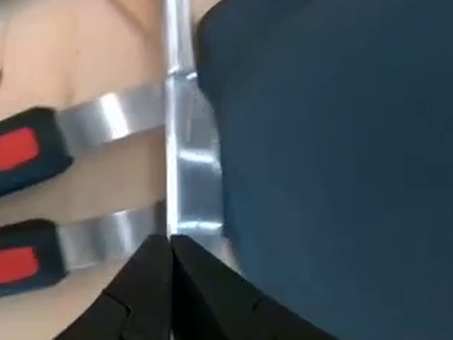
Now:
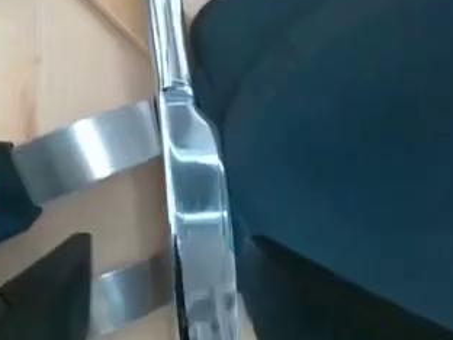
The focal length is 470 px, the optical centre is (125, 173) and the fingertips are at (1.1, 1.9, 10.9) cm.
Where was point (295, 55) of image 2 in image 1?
[275, 50]
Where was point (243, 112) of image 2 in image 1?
[234, 93]
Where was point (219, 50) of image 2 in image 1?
[219, 45]
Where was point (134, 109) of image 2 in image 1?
[147, 88]
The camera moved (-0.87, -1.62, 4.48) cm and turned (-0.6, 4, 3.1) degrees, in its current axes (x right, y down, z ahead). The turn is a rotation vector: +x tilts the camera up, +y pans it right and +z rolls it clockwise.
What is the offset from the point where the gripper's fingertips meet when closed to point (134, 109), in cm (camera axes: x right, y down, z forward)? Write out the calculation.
Same point in image 1: (147, 88)
Lens distortion: small
Corrected for the turn = (147, 88) rotated by (0.6, -4, -3.1) degrees = (109, 83)
Parallax in y = 83 − 109 = -26 px
Pixels from centre = 83 − 173 = -90 px
Depth = (focal length × move down − pixels from centre × move ahead) ÷ parallax = (470 × (-1.62) − (-90) × 4.48) ÷ (-26) = (-761.4 − (-403.2)) ÷ (-26) = -358.2 ÷ (-26) = 13.8 cm
Right of the camera = (x − centre x) × depth ÷ focal length = (134 − 125) × 13.8 ÷ 470 = 0.3 cm
Down from the camera = (y − centre y) × depth ÷ focal length = (109 − 173) × 13.8 ÷ 470 = -1.9 cm
Offset = (right, down, depth) − fingertips = (0.3, -1.9, 13.8) − (1.1, 1.9, 10.9) = (-0.8, -3.8, 2.9) cm
If I closed now, would that point be between the fingertips? no
